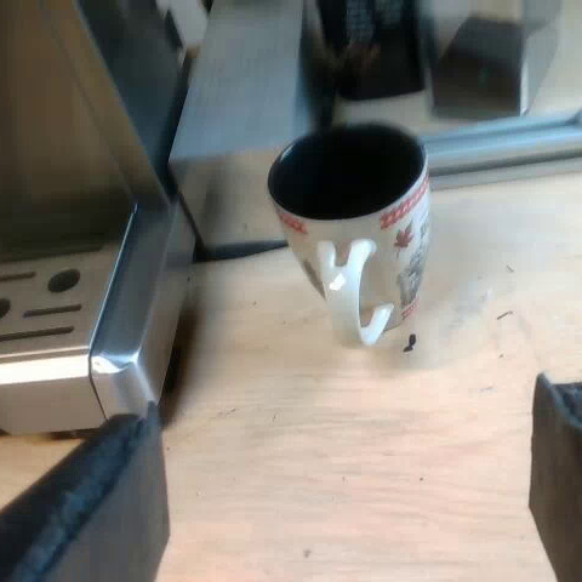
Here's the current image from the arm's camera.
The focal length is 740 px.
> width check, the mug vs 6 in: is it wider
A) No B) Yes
A
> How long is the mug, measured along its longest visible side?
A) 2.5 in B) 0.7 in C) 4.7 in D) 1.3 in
C
